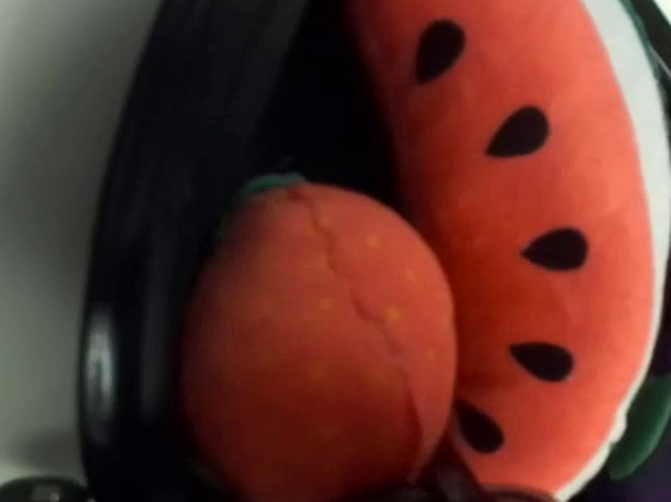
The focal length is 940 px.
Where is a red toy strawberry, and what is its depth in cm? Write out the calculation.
Pixel: (318, 335)
Endpoints: (184, 337), (454, 368)
Size in pixels = √((454 − 184)² + (368 − 337)²) = 272 px
Real size ≈ 4.1 cm
Depth = focal length × real size / size in pixels = 940 × 4.1 / 272 = 14.2 cm
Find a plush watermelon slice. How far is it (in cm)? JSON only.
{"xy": [554, 184], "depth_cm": 14.9}
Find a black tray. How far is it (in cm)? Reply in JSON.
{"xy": [188, 121], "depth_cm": 13.5}
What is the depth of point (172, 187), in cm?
13.4
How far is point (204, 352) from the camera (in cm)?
13.6
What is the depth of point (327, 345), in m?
0.133
